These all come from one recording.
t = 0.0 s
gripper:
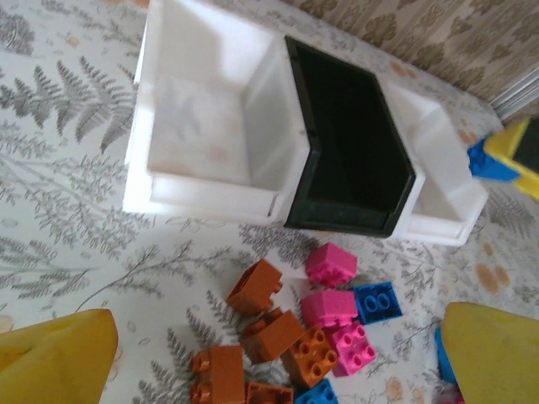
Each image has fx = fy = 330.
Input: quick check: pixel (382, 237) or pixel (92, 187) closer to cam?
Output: pixel (92, 187)
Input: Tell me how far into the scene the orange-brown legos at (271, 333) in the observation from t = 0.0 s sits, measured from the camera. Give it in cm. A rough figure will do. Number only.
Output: 21
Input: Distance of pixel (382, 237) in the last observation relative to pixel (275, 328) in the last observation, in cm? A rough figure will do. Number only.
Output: 15
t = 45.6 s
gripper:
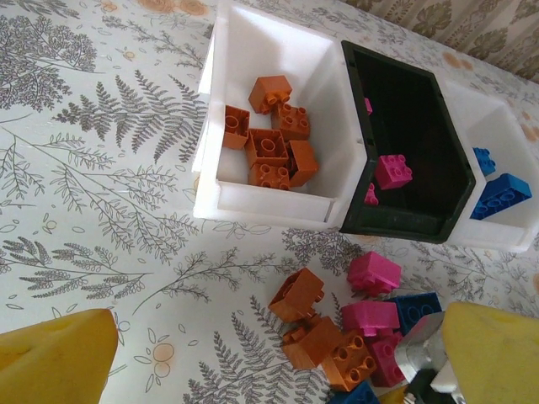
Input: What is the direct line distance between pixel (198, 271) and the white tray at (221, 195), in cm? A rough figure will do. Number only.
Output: 6
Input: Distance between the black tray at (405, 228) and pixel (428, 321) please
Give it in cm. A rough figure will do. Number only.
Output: 13
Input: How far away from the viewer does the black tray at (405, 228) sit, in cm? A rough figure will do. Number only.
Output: 30
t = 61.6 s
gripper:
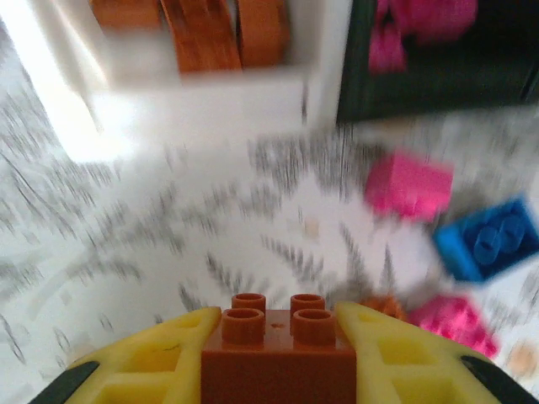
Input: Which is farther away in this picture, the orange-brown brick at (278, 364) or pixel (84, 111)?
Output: pixel (84, 111)
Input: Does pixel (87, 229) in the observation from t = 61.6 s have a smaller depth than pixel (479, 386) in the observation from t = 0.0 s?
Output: no
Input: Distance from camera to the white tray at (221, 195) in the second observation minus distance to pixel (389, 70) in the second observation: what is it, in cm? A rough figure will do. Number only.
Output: -11
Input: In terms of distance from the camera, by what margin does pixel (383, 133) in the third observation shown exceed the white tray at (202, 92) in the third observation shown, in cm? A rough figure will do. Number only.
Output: 6
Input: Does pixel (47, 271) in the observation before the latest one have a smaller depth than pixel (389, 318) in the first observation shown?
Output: yes
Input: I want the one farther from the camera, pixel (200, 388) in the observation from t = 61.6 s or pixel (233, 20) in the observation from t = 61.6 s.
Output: pixel (233, 20) in the observation from t = 61.6 s
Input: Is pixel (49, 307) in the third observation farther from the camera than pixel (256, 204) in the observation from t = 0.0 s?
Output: no
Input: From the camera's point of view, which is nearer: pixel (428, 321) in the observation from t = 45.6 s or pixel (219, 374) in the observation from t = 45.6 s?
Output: pixel (428, 321) in the observation from t = 45.6 s
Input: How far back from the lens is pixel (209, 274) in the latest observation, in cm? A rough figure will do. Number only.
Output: 16
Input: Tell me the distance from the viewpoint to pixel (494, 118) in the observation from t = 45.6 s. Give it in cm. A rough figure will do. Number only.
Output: 40
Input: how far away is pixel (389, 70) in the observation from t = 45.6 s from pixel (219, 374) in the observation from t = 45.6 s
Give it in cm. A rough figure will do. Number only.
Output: 32
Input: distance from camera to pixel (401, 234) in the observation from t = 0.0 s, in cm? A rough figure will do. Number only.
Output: 33
